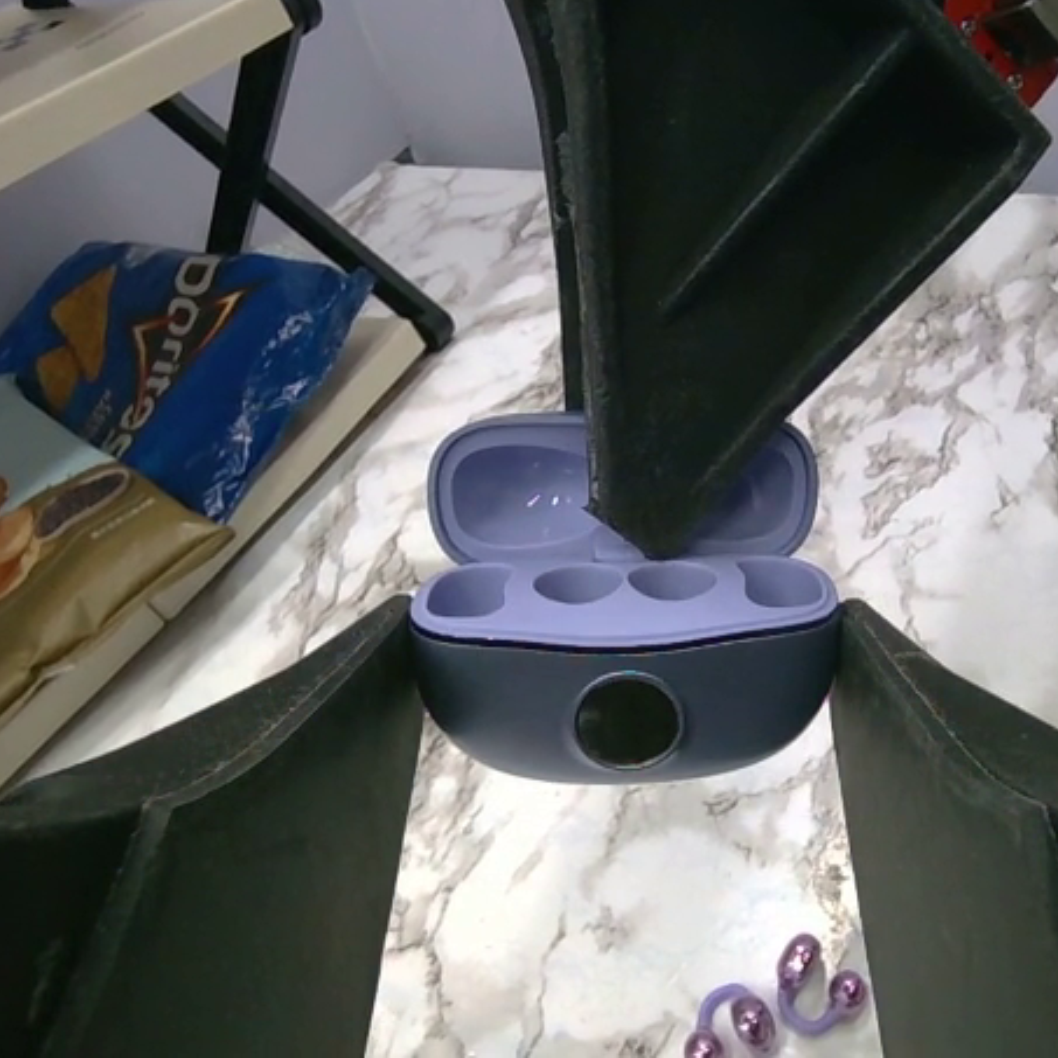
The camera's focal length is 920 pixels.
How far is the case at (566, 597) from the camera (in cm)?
13.1
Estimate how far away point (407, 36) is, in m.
0.820
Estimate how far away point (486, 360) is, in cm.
60.2
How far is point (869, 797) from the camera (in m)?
0.100
